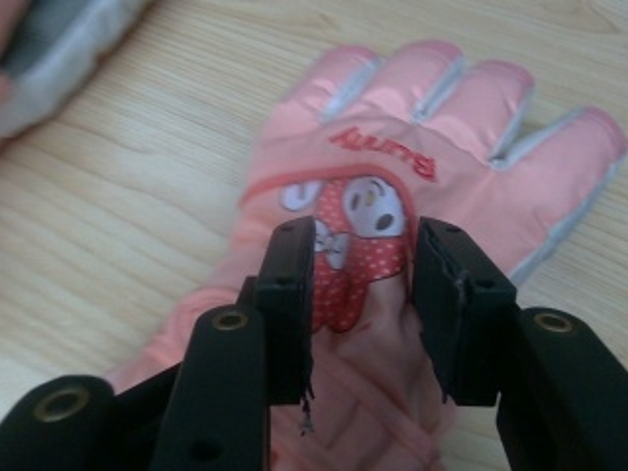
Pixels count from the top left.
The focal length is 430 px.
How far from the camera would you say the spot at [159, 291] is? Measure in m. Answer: 0.149 m
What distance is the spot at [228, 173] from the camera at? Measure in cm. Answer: 16.6 cm
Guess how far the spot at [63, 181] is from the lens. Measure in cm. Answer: 16.1 cm
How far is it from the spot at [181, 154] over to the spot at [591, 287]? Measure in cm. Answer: 16.5 cm
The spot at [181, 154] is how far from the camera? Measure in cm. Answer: 16.8 cm
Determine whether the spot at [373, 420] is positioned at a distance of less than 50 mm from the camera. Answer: no
